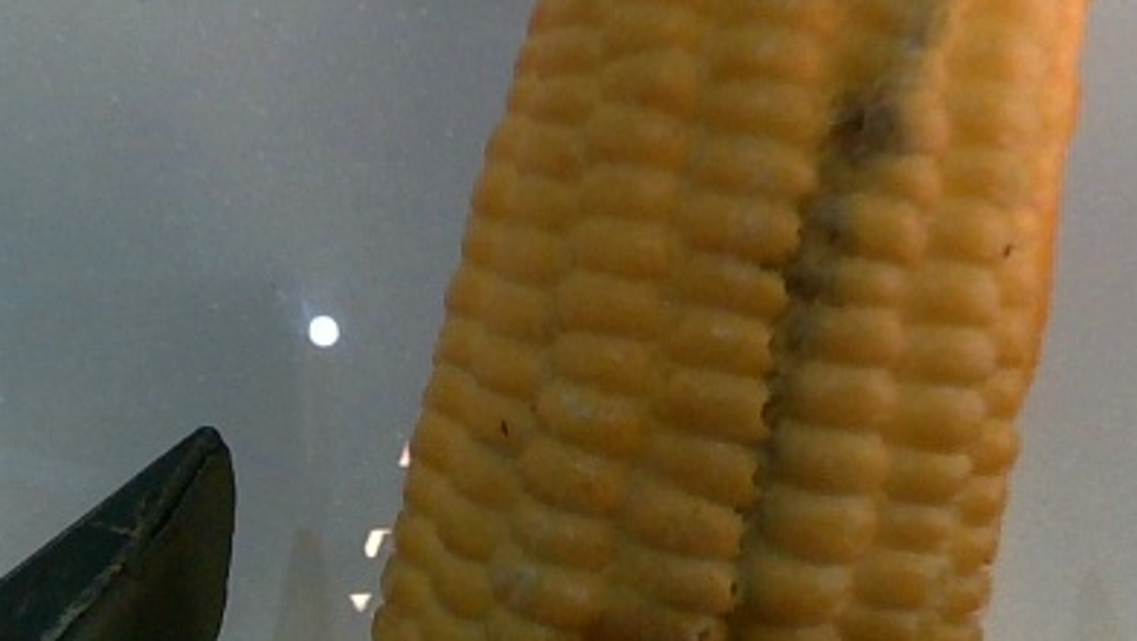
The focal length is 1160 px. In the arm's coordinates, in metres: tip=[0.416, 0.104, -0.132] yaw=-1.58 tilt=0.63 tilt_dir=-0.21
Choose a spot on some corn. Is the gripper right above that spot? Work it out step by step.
Corn: pixel (685, 584)
Going straight down, the gripper lands at: (703, 478)
Offset right in the image ~ -0.008 m
Offset up in the image ~ -0.002 m
Image right, in the arm's axes = (cos(yaw), sin(yaw)) = (cos(-1.58), sin(-1.58)) = (-0.009, -1.000)
Image up, in the arm's axes = (-sin(yaw), cos(yaw)) = (1.000, -0.009)
Move = offset right * image right + offset up * image up = -0.008 * (-0.009, -1.000) + (-0.002) * (1.000, -0.009) = (-0.002, 0.008) m
Target = tip + move = (0.416, 0.104) + (-0.002, 0.008) = (0.414, 0.112) m
Distance to move = sqrt((-0.002)**2 + 0.008**2) = 0.008 m
Lined up (within 0.02 m)? 0.008 < 0.02, so yes
